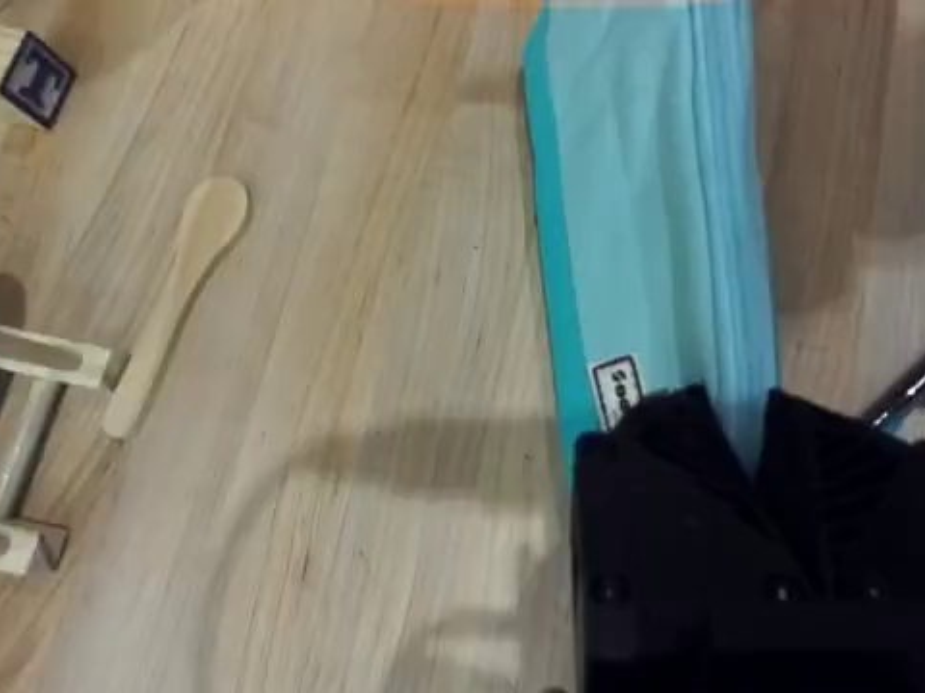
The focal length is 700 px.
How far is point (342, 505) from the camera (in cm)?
26.5
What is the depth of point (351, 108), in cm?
30.1
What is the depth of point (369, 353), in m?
0.277
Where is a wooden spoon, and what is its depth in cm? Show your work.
Location: (214, 210)
Edges: (105, 432), (232, 179)
Span in pixels = √((232 - 105)² + (432 - 179)²) = 283 px
Actual span ≈ 11.0 cm
Distance from the camera = focal length · actual span / span in pixels = 700 · 11.0 / 283 = 27.2 cm
